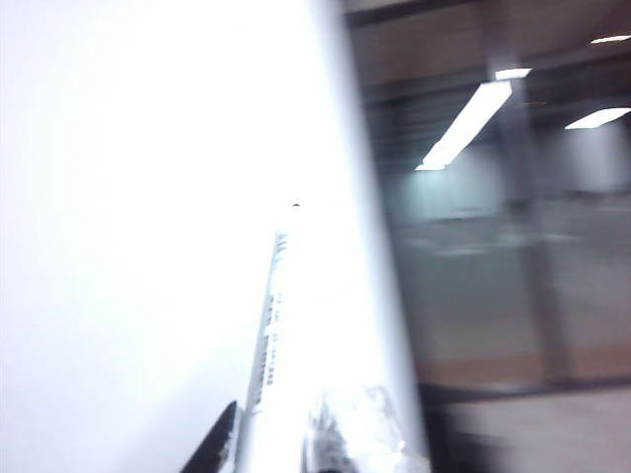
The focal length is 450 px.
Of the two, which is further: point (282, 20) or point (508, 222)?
point (508, 222)

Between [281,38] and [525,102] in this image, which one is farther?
[525,102]

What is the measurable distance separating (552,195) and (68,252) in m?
2.921

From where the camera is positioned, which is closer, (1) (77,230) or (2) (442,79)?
(1) (77,230)

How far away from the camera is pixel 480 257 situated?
2.771 metres

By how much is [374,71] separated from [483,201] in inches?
40.81

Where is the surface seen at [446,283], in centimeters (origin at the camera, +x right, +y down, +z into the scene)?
(81.0, 29.2, 278.3)

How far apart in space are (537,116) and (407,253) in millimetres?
1126

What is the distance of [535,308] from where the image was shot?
273.8 cm

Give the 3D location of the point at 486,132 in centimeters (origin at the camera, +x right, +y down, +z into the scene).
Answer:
(104.2, -63.3, 274.8)

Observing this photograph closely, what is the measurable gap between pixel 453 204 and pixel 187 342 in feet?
8.783

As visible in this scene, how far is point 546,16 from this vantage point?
258.1 cm

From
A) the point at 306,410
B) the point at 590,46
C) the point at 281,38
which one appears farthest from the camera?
the point at 590,46

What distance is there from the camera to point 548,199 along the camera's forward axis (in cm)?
273.1

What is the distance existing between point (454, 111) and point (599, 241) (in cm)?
116.6

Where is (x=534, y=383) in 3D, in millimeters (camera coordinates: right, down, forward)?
(1326, 889, 2740)

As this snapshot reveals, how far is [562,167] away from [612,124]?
0.376 metres

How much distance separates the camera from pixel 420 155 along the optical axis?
109.58 inches

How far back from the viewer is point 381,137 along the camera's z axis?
2.789m

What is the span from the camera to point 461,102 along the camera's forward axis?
2.743 metres

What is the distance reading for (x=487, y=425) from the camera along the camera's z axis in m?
2.476

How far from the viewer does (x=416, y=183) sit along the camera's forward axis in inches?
110.17

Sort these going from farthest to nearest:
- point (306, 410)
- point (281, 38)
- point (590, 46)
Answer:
point (590, 46)
point (281, 38)
point (306, 410)
